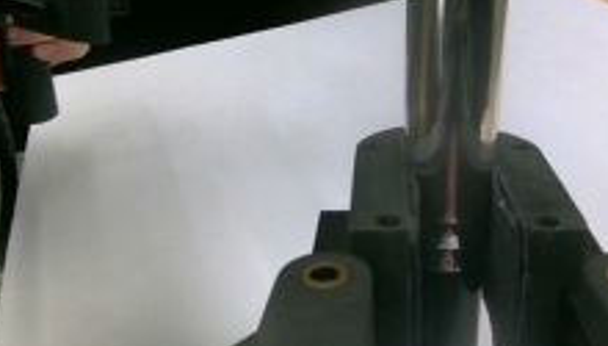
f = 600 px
(1) How far from the camera would you say pixel x=222, y=286 is?
[A] 8.7 inches
[B] 27.4 inches
[C] 12.8 inches
[D] 18.7 inches
Solution: [C] 12.8 inches
(2) How far does the camera sit from pixel x=20, y=195?
[A] 16.8 inches
[B] 34.1 inches
[C] 23.9 inches
Solution: [A] 16.8 inches
(3) Pixel x=269, y=98 or pixel x=540, y=178: which one is farther away from the camera?
[A] pixel x=540, y=178
[B] pixel x=269, y=98
Solution: [B] pixel x=269, y=98
(4) Looking at this photo, is pixel x=125, y=214 or pixel x=371, y=217 farther from where the picture was taken?
[A] pixel x=371, y=217
[B] pixel x=125, y=214
Solution: [B] pixel x=125, y=214
(5) Estimate the true distance between pixel x=540, y=178 and pixel x=269, y=98.
[A] 8.2 inches
[B] 2.1 inches
[C] 4.2 inches
[D] 16.0 inches
Solution: [D] 16.0 inches
